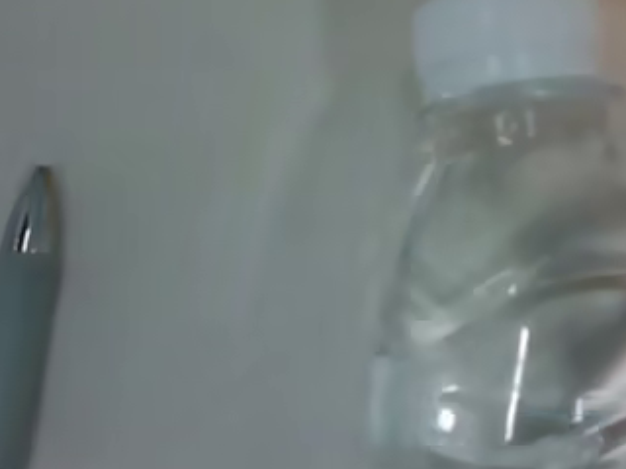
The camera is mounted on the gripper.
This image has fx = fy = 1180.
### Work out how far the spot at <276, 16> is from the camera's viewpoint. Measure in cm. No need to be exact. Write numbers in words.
twenty-two centimetres

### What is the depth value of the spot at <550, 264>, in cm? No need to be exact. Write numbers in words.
eighteen centimetres

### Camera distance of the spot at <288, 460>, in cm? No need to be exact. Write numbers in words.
twenty-one centimetres

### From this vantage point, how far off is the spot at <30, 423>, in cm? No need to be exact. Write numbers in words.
twenty-one centimetres

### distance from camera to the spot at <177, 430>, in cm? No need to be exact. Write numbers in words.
twenty-one centimetres

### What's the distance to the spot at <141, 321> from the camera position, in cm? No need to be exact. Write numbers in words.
twenty-two centimetres

